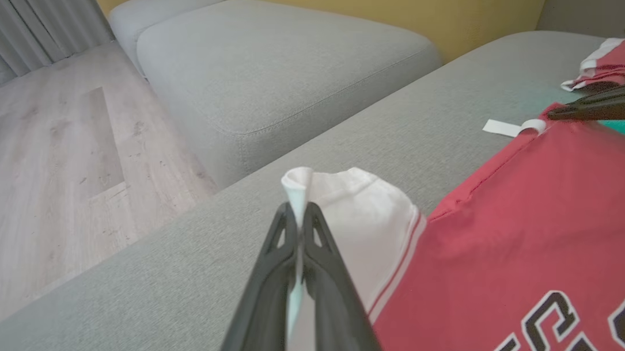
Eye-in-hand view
depth reading for the spot at (434, 32) - 70.0 cm
the spot at (537, 226) camera range - 21.4 cm
the spot at (182, 102) depth (from camera) - 65.6 cm
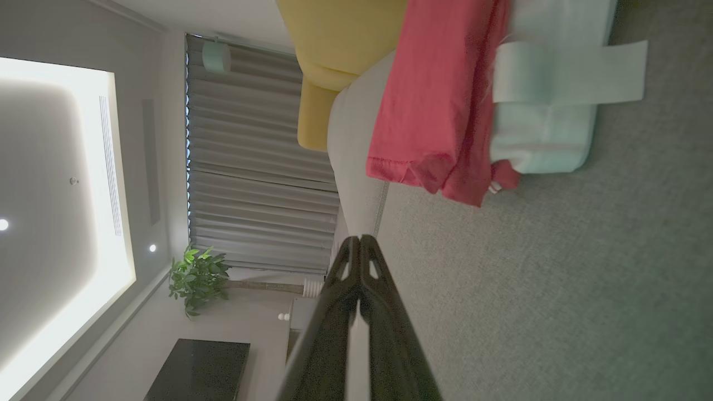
depth reading for the spot at (152, 298) - 322.8 cm
the spot at (198, 358) camera range - 254.7 cm
the spot at (394, 33) depth (from camera) - 61.1 cm
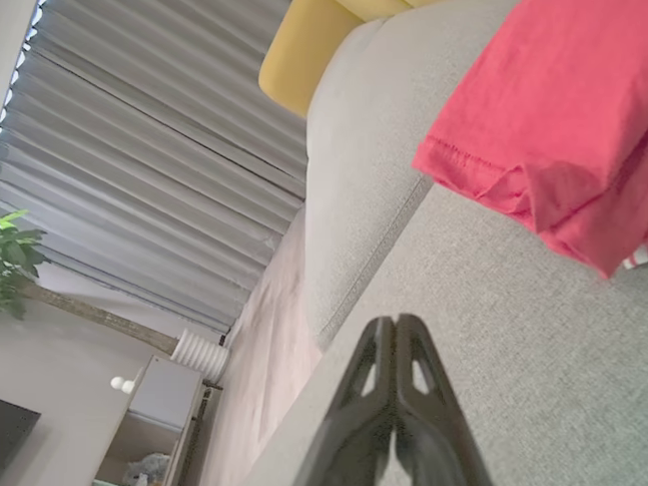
depth reading for the spot at (181, 164) - 378.3 cm
the spot at (45, 327) camera range - 340.5 cm
the spot at (391, 12) depth (from camera) - 166.6 cm
